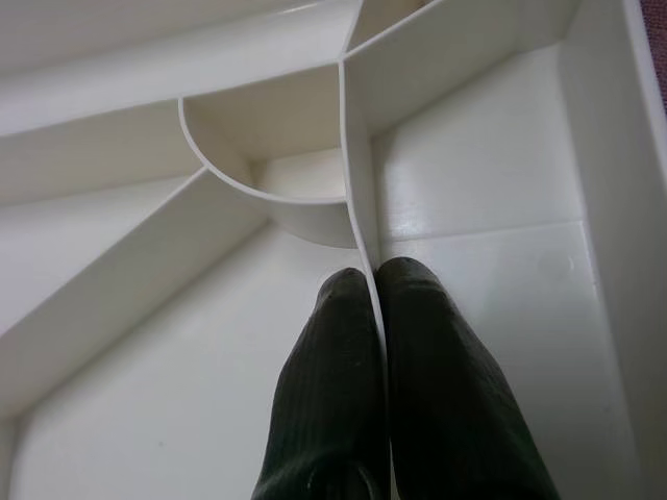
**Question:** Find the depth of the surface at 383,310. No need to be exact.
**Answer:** About 0.08m.

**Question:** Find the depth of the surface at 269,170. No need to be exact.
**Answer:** About 0.14m.

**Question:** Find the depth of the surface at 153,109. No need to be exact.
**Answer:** About 0.12m.

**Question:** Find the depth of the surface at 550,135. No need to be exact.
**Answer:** About 0.11m.

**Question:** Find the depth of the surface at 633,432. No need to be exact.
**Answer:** About 0.08m.

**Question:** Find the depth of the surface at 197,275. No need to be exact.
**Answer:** About 0.14m.

